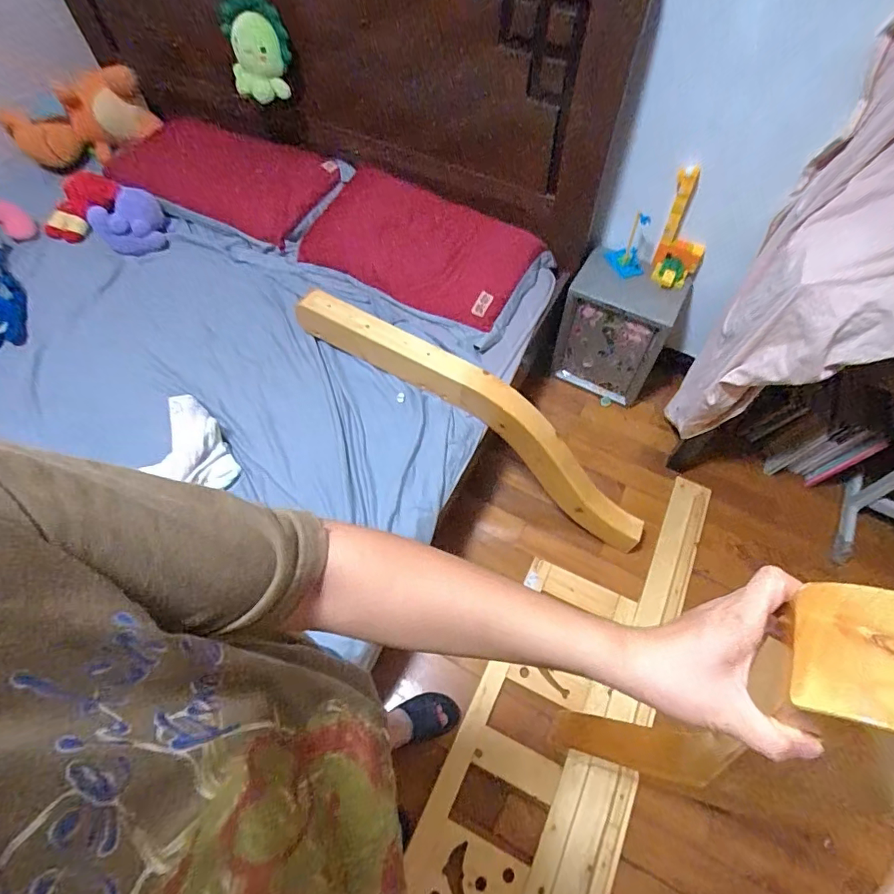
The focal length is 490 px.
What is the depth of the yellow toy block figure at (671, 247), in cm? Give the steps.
Opposite edges: (699, 168), (663, 288)
True size ≈ 35.1 cm
Size in the image = √((699 − 663)² + (288 − 168)²) = 125 px
Depth = focal length × true size / size in the image = 490 × 35.1 / 125 = 137.6 cm
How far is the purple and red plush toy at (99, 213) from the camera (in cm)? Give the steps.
Opposite edges: (52, 211), (169, 244)
True size ≈ 35.6 cm
Size in the image = √((169 − 52)² + (244 − 211)²) = 122 px
Depth = focal length × true size / size in the image = 490 × 35.6 / 122 = 143.0 cm
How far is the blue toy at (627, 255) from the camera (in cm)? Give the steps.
Opposite edges: (638, 212), (638, 275)
True size ≈ 18.5 cm
Size in the image = 275 − 212 = 63 px
Depth = focal length × true size / size in the image = 490 × 18.5 / 63 = 143.9 cm
